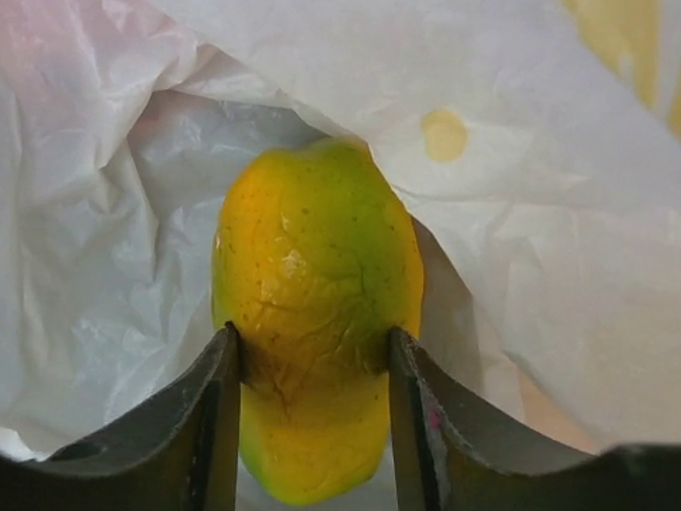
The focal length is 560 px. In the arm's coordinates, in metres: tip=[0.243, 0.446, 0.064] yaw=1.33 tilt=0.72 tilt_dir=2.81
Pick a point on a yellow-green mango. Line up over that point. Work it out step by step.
Yellow-green mango: pixel (317, 263)
Going straight down, the gripper lands at: (318, 348)
Gap right in the image ≈ -0.001 m
Gap up in the image ≈ 0.024 m
Image right, in the arm's axes = (cos(yaw), sin(yaw)) = (cos(1.33), sin(1.33)) = (0.238, 0.971)
Image up, in the arm's axes = (-sin(yaw), cos(yaw)) = (-0.971, 0.238)
Move = gap right × image right + gap up × image up = -0.001 × (0.238, 0.971) + 0.024 × (-0.971, 0.238) = (-0.024, 0.005) m
Target = tip + move = (0.243, 0.446) + (-0.024, 0.005) = (0.219, 0.451) m
Distance to move = √((-0.024)² + 0.005²) = 0.025 m
Already lined up (within 0.02 m)? 0.025 ≥ 0.02, so no
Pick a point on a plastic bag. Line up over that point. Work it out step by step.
Plastic bag: pixel (81, 85)
Going straight down, the gripper lands at: (318, 348)
Gap right in the image ≈ -0.070 m
Gap up in the image ≈ 0.075 m
Image right, in the arm's axes = (cos(yaw), sin(yaw)) = (cos(1.33), sin(1.33)) = (0.238, 0.971)
Image up, in the arm's axes = (-sin(yaw), cos(yaw)) = (-0.971, 0.238)
Move = gap right × image right + gap up × image up = -0.070 × (0.238, 0.971) + 0.075 × (-0.971, 0.238) = (-0.089, -0.050) m
Target = tip + move = (0.243, 0.446) + (-0.089, -0.050) = (0.154, 0.396) m
Distance to move = √((-0.089)² + (-0.050)²) = 0.102 m
Already lined up (within 0.02 m)? 0.102 ≥ 0.02, so no
